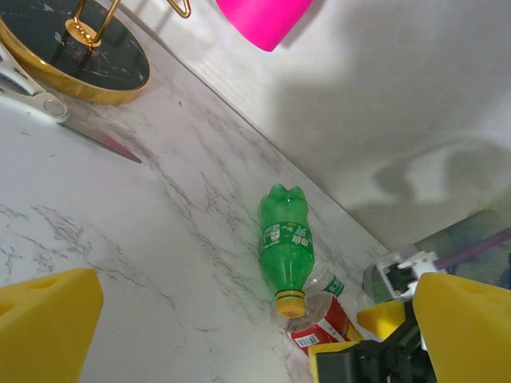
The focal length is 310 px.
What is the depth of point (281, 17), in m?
0.29
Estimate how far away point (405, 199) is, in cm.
63.1
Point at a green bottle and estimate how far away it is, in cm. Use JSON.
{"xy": [286, 237], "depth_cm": 34.7}
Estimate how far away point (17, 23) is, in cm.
27.0
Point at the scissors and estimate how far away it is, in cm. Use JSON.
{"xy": [40, 101], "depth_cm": 26.0}
